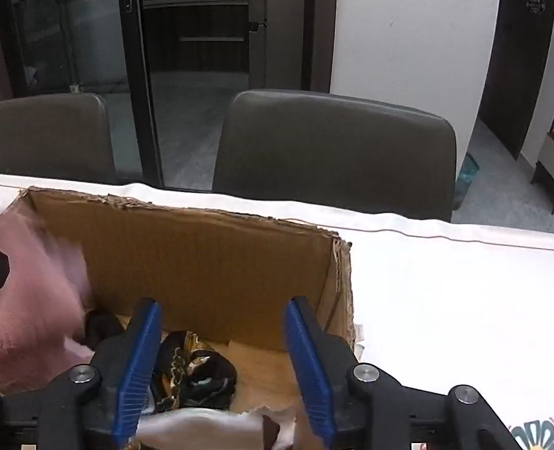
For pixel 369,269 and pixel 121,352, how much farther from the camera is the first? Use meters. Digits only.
0.305
